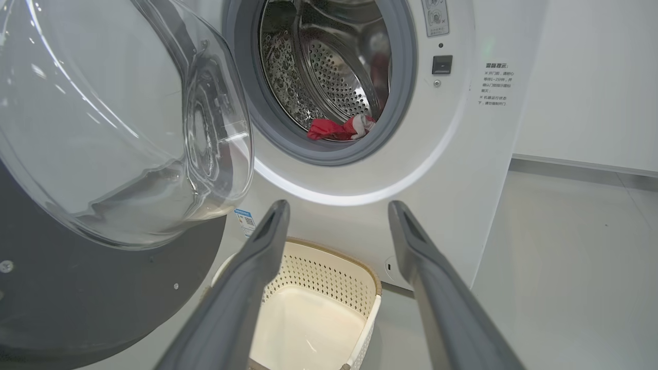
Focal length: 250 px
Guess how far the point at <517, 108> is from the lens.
Approximately 26.0 centimetres.
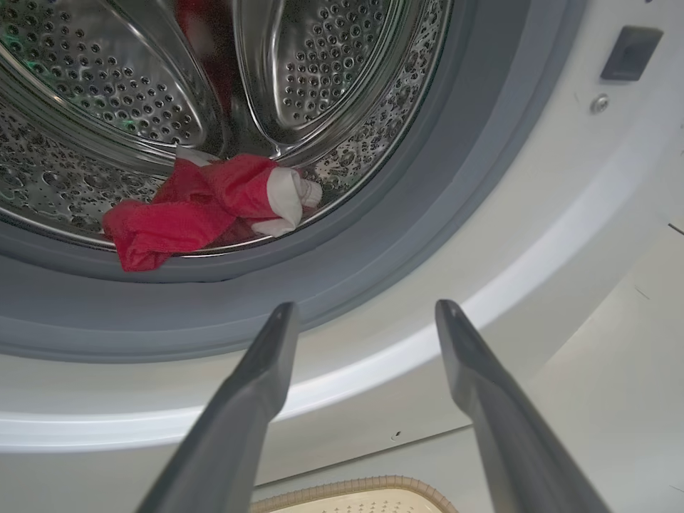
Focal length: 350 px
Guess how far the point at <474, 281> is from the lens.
Approximately 22.5 centimetres.
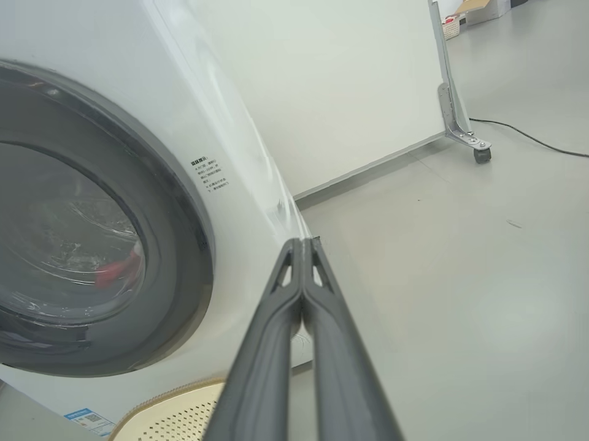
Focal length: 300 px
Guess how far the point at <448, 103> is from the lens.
Approximately 95.4 centimetres.
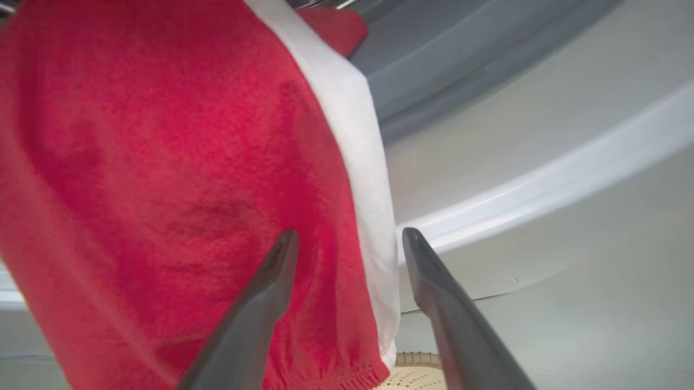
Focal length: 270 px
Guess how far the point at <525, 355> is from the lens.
Approximately 33.5 centimetres.
